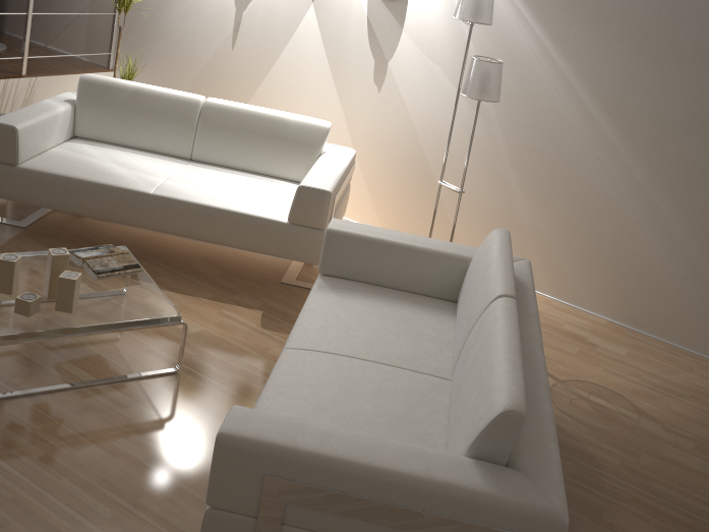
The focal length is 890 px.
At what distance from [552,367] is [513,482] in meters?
2.01

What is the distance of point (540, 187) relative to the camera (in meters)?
4.96

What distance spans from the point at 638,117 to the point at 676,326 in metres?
1.10

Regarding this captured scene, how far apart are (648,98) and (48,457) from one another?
3.23 m

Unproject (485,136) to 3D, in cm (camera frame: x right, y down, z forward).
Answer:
(75, -73, 506)

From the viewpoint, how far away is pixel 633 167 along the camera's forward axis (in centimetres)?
465

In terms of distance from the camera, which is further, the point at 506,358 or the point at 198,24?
the point at 198,24

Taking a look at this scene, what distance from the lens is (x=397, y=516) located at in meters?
2.36

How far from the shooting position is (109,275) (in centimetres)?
377

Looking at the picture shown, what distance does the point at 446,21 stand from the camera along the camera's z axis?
16.5ft

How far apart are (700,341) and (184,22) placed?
388 cm

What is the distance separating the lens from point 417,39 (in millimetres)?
5142

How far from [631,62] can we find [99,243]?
293 centimetres

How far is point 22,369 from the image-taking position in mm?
3567

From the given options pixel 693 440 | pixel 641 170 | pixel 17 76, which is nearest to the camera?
pixel 693 440

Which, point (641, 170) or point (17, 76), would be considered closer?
point (641, 170)

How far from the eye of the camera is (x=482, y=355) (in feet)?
9.15

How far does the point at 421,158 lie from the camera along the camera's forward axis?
17.5ft

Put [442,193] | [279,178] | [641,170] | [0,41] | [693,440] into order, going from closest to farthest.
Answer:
[693,440] < [641,170] < [279,178] < [442,193] < [0,41]

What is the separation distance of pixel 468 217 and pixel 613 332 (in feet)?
3.40

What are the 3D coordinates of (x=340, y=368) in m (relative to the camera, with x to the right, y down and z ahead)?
(-0.05, 0.34, 3.13)

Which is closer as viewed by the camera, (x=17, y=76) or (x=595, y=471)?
(x=595, y=471)

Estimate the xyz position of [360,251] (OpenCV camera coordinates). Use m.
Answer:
(0.03, -0.06, 3.84)
